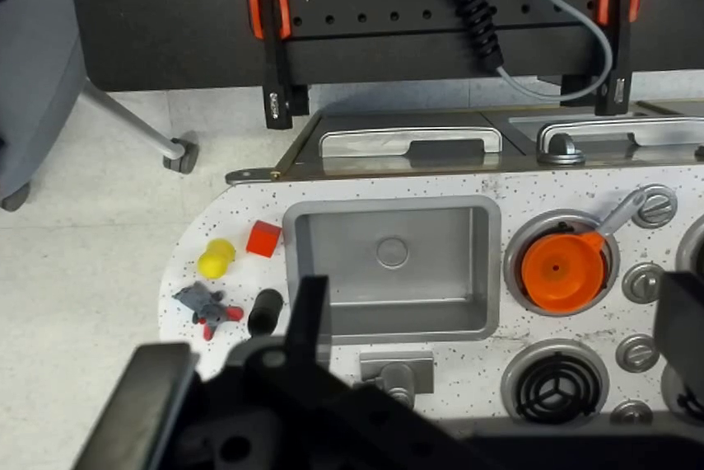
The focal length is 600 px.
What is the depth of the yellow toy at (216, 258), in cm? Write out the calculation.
Real size ≈ 5.0 cm
Edge pixels: (203, 277), (228, 242)
Apparent size = √((228 − 203)² + (277 − 242)²) = 43 px
Depth = focal length × real size / apparent size = 600 × 5.0 / 43 = 69.8 cm
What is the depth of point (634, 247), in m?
0.705
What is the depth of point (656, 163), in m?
0.698
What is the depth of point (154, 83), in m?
0.502
